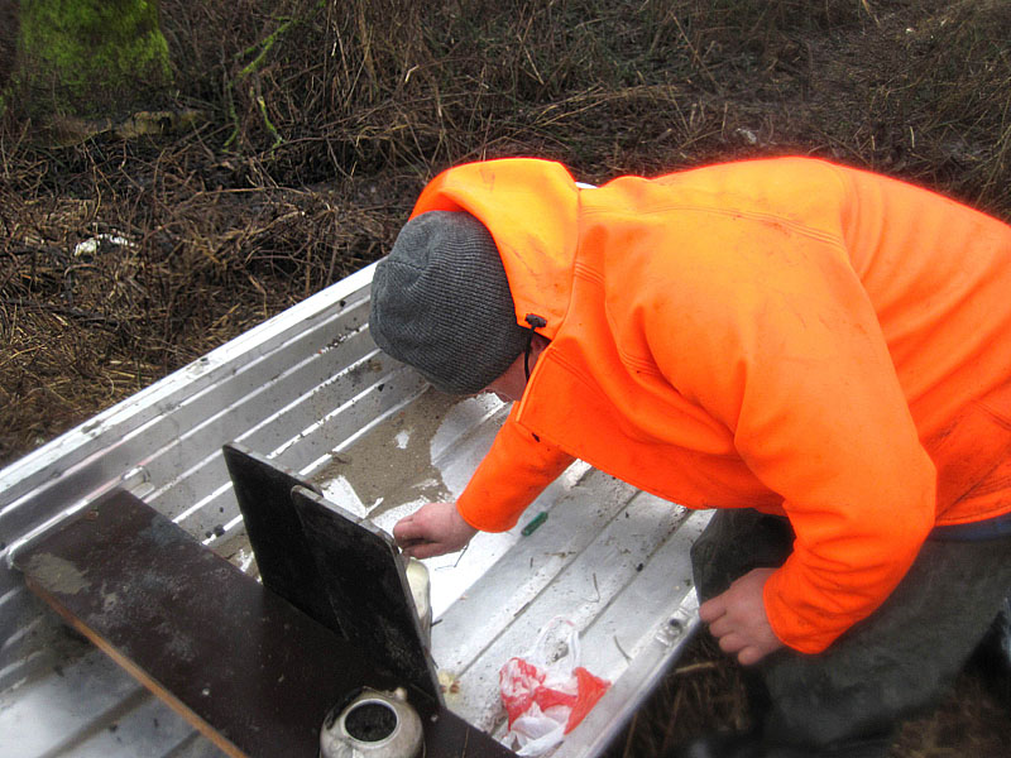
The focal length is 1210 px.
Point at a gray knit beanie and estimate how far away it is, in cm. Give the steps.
Position in the image: (446, 303)
Opposite edges: (420, 215), (473, 392)
Size in pixels = sqrt((473 - 420)**2 + (392 - 215)**2) = 185 px
Actual size ~ 22.0 cm
Depth = focal length * actual size / size in pixels = 1210 * 22.0 / 185 = 143.9 cm
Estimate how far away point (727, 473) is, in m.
1.470
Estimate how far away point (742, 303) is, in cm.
126.2
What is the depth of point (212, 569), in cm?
158.4
